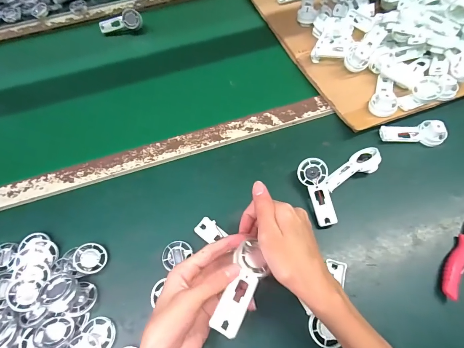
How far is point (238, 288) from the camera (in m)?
0.254
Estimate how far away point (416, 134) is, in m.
0.411
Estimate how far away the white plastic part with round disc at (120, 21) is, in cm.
61.7
